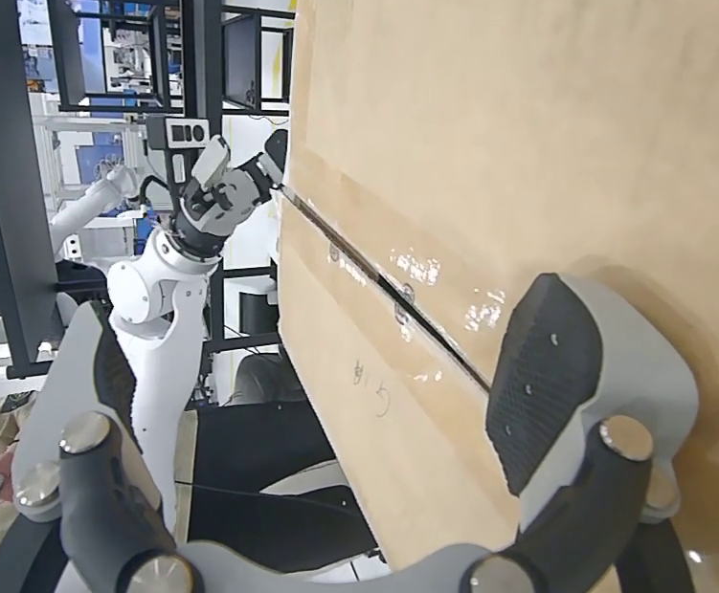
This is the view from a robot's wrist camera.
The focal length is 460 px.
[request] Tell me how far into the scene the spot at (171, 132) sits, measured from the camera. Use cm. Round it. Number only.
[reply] 46
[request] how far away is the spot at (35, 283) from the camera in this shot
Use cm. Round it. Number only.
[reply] 82
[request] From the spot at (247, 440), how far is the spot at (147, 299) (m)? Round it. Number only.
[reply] 0.46
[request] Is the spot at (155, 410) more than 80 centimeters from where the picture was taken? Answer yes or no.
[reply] no
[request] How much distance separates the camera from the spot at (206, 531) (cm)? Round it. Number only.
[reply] 83
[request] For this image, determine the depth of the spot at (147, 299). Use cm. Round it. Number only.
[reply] 50
